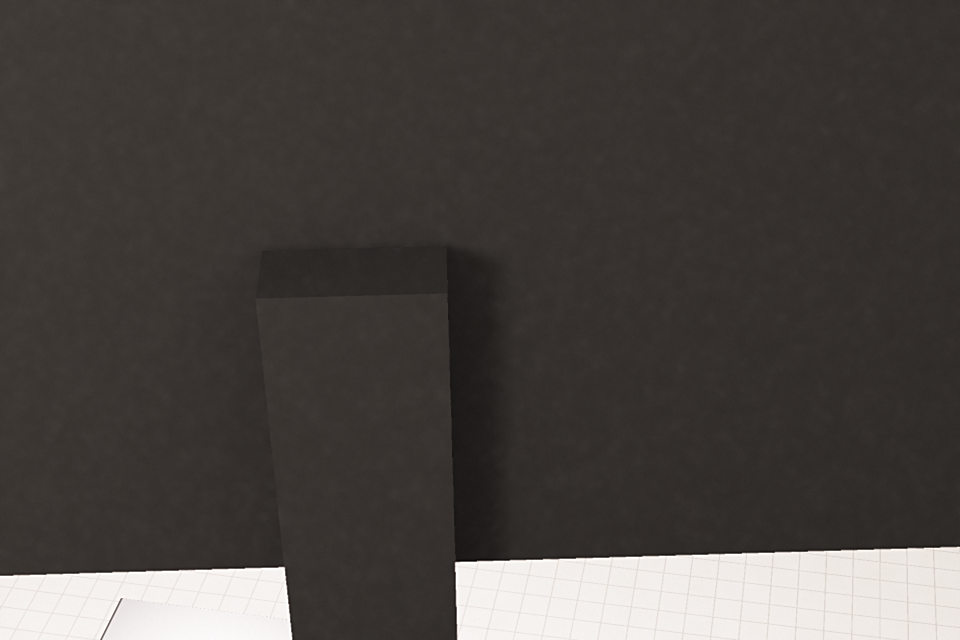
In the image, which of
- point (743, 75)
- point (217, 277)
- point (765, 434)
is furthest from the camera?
point (765, 434)

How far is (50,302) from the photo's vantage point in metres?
0.528

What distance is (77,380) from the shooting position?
54.5 centimetres

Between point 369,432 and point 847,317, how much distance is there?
0.153 meters

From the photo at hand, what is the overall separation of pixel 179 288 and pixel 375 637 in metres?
0.138

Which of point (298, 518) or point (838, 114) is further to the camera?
point (298, 518)

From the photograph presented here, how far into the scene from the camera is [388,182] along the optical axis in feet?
1.663

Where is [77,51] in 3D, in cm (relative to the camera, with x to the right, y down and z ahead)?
(-11.1, -7.4, 48.0)

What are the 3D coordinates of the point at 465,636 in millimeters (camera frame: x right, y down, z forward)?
(-16, 339, 1858)

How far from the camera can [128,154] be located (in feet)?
1.637

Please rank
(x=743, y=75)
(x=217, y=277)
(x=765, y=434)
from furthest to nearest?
(x=765, y=434) → (x=217, y=277) → (x=743, y=75)

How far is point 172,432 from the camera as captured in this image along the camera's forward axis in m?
0.558

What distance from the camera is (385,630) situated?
576 mm

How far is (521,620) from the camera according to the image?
1.877 meters

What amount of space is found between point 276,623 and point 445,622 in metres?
0.224

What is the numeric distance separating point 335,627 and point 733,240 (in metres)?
0.184

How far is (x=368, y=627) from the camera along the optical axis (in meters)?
0.575

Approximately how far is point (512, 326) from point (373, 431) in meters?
0.054

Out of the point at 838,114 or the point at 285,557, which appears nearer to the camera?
the point at 838,114

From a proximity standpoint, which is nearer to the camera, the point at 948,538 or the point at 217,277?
the point at 217,277

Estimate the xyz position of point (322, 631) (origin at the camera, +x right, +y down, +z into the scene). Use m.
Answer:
(-0.052, 0.103, 0.575)

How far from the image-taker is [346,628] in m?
0.575

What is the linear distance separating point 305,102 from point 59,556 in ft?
0.641
